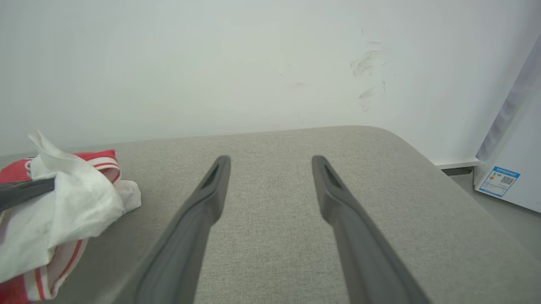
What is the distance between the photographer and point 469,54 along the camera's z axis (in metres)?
0.582

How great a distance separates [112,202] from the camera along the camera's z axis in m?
0.189

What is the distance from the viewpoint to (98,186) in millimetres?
190

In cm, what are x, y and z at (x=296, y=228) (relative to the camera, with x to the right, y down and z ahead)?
(3.3, 9.7, 25.3)

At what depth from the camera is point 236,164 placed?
366 millimetres

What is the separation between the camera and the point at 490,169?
2.204 ft

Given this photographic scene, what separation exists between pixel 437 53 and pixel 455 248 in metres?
0.593

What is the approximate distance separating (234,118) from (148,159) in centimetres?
29.9

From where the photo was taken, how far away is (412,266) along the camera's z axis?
212 millimetres

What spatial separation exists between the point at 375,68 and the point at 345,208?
0.640m

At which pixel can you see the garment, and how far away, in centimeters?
(63, 203), 16.8 centimeters

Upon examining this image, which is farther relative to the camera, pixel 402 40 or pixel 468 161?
pixel 468 161

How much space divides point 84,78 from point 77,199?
56.0cm

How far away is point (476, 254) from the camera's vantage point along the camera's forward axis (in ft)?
0.710

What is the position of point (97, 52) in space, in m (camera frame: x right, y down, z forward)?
(-0.447, -0.251, 0.523)

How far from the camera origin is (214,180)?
3.56 inches

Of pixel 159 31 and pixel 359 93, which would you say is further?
pixel 359 93

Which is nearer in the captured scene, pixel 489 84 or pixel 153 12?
pixel 153 12
